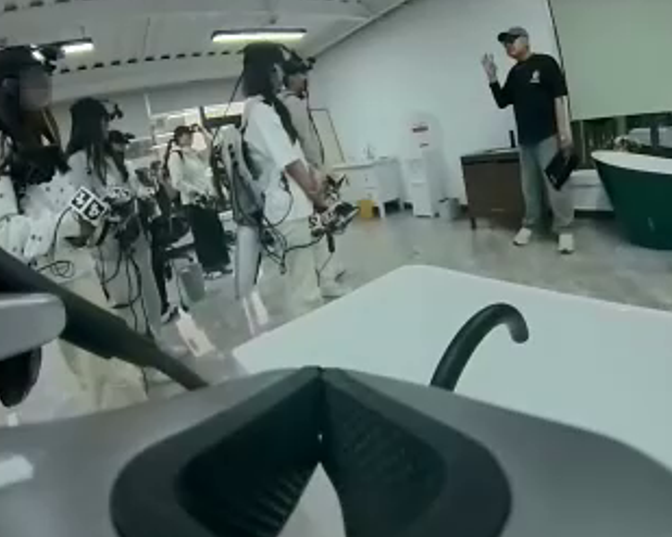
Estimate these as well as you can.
The estimated depth of the spot at (601, 194) from the camera is 2.4 m.
Along the camera's viewing axis, the spot at (175, 253) is 4.0 m out.
The camera's distance to the spot at (92, 44) is greater than its distance to the spot at (31, 325) by 2.0 m.
The depth of the spot at (144, 283) is 1.6 m.
